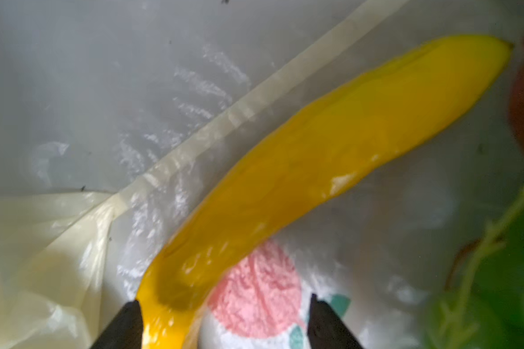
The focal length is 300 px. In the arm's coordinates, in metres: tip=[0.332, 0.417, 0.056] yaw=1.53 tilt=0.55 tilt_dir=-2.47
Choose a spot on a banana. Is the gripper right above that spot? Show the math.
Banana: pixel (331, 146)
Spot straight below the gripper: (249, 267)
Gap right in the image ≈ 0.032 m
Gap up in the image ≈ 0.050 m
Image right, in the arm's axes = (cos(yaw), sin(yaw)) = (cos(1.53), sin(1.53)) = (0.041, 0.999)
Image up, in the arm's axes = (-sin(yaw), cos(yaw)) = (-0.999, 0.041)
Move = gap right × image right + gap up × image up = 0.032 × (0.041, 0.999) + 0.050 × (-0.999, 0.041) = (-0.049, 0.034) m
Target = tip + move = (0.332, 0.417) + (-0.049, 0.034) = (0.283, 0.451) m
Length of the move = √((-0.049)² + 0.034²) = 0.060 m
Lined up (within 0.02 m)? 0.060 ≥ 0.02, so no
